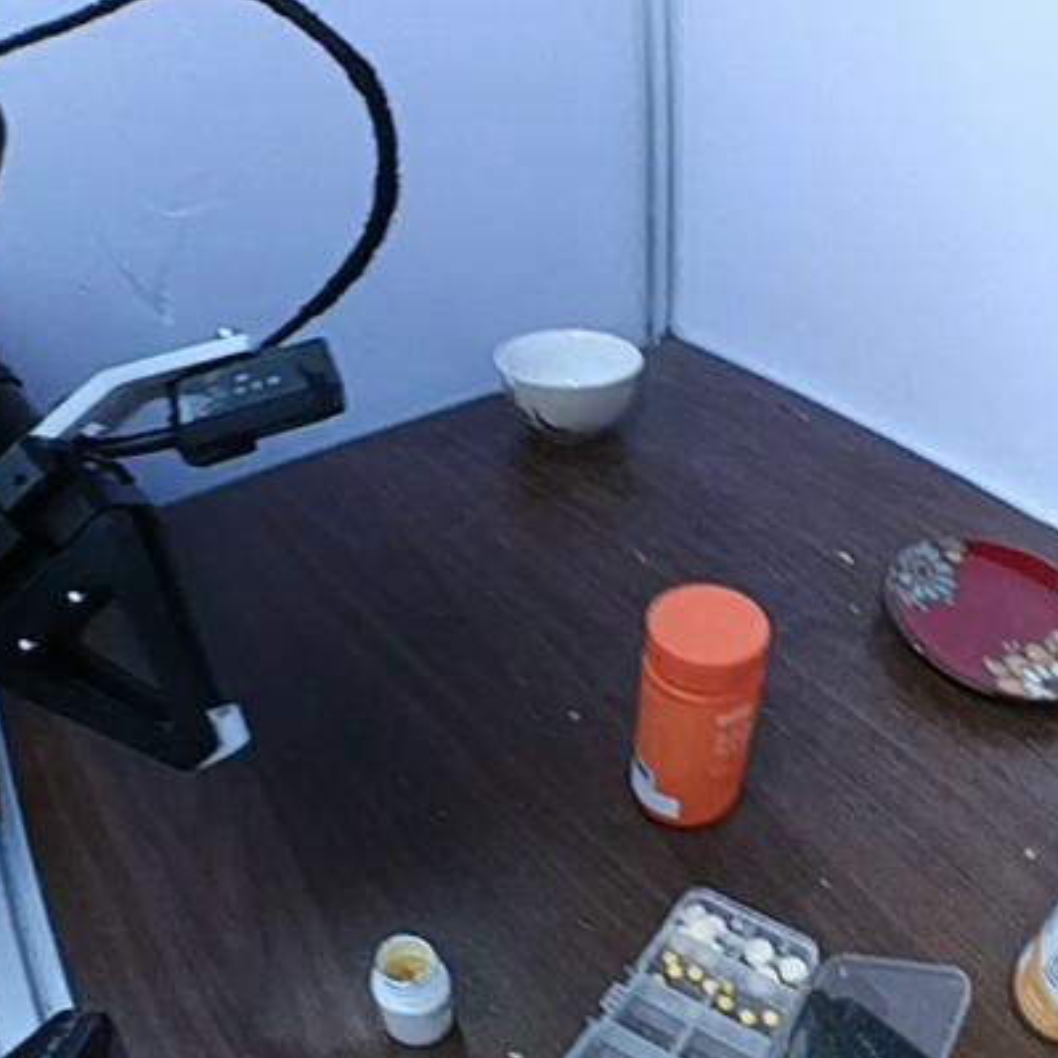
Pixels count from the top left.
For a loop over y counting down from height-1 in top-left-origin pixel coordinates, which is reached first, the white vial @ <409, 974> or the orange-red bottle @ <709, 632>?
=> the white vial
Which side edge of the image does the white vial @ <409, 974> manage to be nearer to than the orange-red bottle @ <709, 632>, left or right?
=> left
Which horizontal direction in the camera image points from the white vial @ <409, 974> toward the orange-red bottle @ <709, 632>: right or left?
=> right
